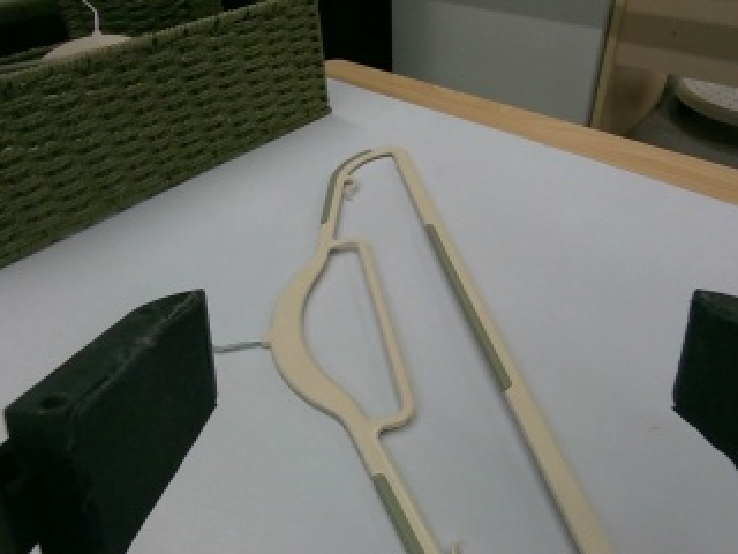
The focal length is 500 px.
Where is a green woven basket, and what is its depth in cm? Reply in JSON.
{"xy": [51, 144], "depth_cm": 35.7}
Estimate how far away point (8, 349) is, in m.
0.31
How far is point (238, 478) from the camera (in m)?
0.23
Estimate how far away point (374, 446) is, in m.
0.24
